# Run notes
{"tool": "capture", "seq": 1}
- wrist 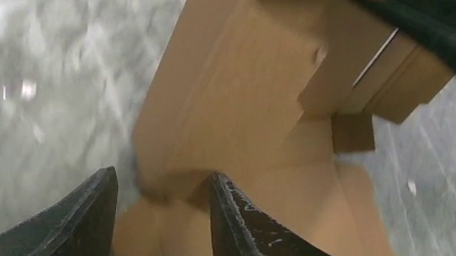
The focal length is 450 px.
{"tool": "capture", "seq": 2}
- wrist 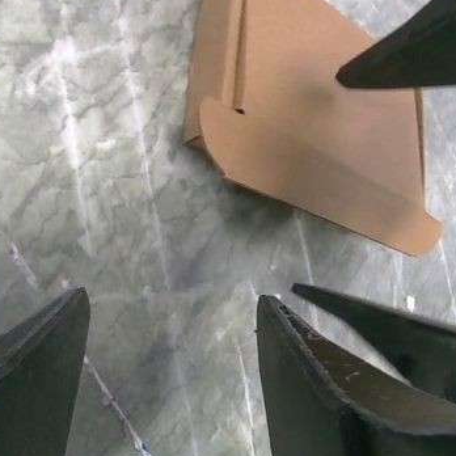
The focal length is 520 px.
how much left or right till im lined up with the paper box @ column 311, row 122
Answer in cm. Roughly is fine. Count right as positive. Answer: 5
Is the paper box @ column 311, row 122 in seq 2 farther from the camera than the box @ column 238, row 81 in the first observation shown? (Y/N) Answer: Y
